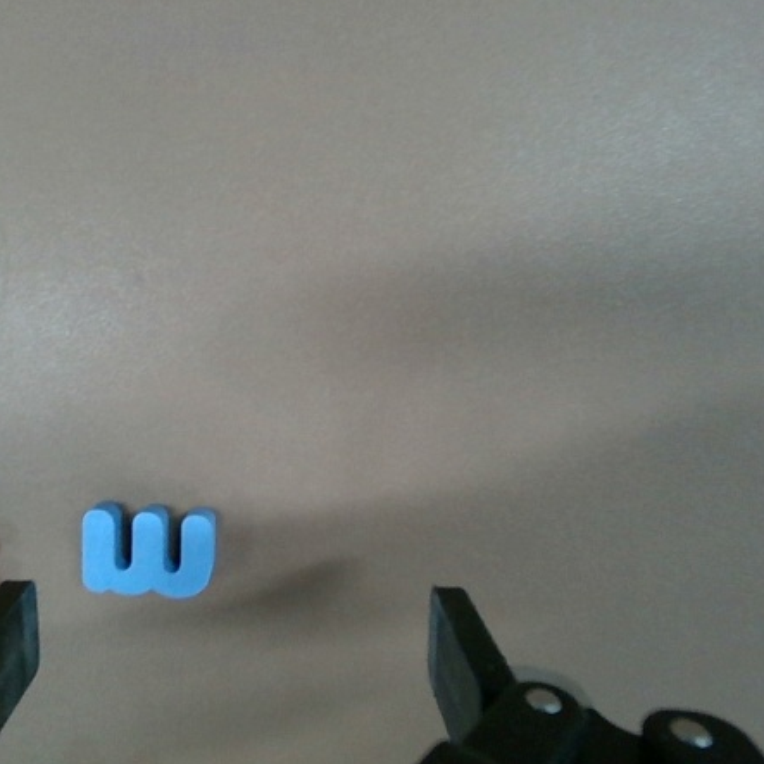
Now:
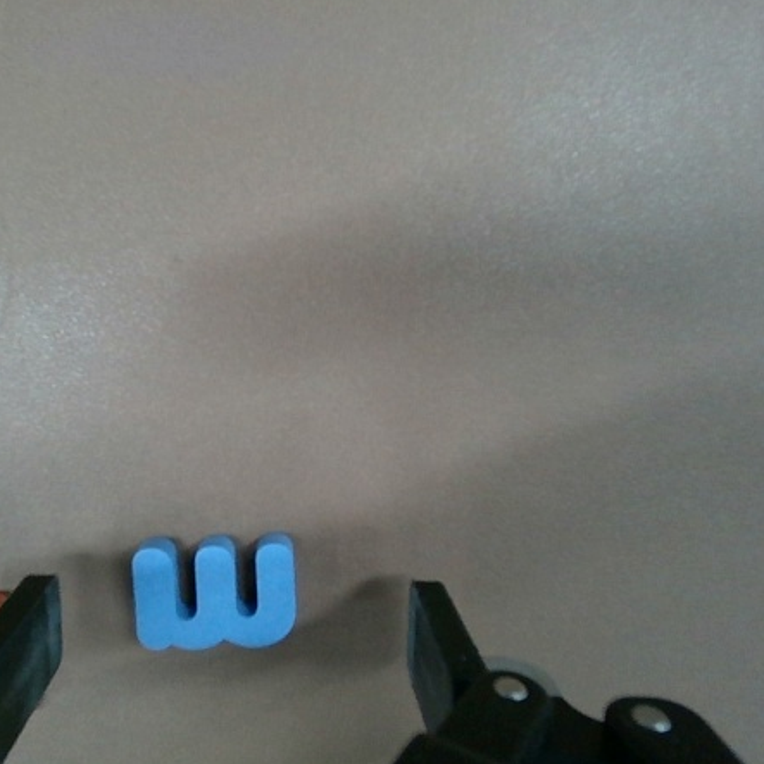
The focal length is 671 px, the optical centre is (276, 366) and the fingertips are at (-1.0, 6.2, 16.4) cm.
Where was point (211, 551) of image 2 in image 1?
[146, 516]
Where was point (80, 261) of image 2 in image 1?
[62, 272]
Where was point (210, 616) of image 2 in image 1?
[142, 569]
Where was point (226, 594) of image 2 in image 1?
[156, 552]
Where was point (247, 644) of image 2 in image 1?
[169, 594]
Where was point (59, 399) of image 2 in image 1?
[37, 383]
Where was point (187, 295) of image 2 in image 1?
[145, 308]
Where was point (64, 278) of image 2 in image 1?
[48, 285]
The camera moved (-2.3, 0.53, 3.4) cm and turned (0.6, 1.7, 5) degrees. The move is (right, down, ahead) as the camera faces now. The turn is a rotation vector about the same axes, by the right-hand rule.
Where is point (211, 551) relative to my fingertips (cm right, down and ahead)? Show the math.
In image 1: (146, 516)
Lens distortion: small
With the camera's turn undone = (146, 516) rotated by (-0.6, -1.7, -5) degrees = (139, 536)
Parallax in x = 139 - 211 = -72 px
Pixels from centre = 139 - 276 = -137 px
Depth = (focal length * move right - pixels from centre * move ahead) / parallax = (671 * (-2.3) - (-137) * 3.4) / (-72) = (-1543.3 - (-465.8)) / (-72) = -1077.5 / (-72) = 15.0 cm
Right of the camera = (x - centre x) * depth / focal length = (211 - 276) * 15.0 / 671 = -1.5 cm
Down from the camera = (y - centre y) * depth / focal length = (551 - 366) * 15.0 / 671 = 4.1 cm
From the fingertips = (right, down, depth) - fingertips = (-1.5, 4.1, 15.0) - (-1.0, 6.2, 16.4) = (-0.5, -2.1, -1.4) cm
If I closed now, would that point be between the fingertips? no
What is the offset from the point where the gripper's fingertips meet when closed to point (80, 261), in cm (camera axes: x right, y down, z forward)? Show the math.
In image 1: (62, 272)
Lens distortion: small
With the camera's turn undone = (62, 272) rotated by (-0.6, -1.7, -5) degrees = (33, 298)
Parallax in x = 33 - 80 = -47 px
Pixels from centre = 33 - 276 = -243 px
Depth = (focal length * move right - pixels from centre * move ahead) / parallax = (671 * (-2.3) - (-243) * 3.4) / (-47) = (-1543.3 - (-826.2)) / (-47) = -717.1 / (-47) = 15.3 cm
Right of the camera = (x - centre x) * depth / focal length = (80 - 276) * 15.3 / 671 = -4.5 cm
Down from the camera = (y - centre y) * depth / focal length = (261 - 366) * 15.3 / 671 = -2.4 cm
From the fingertips = (right, down, depth) - fingertips = (-4.5, -2.4, 15.3) - (-1.0, 6.2, 16.4) = (-3.5, -8.6, -1.1) cm
If I closed now, would that point be between the fingertips? no
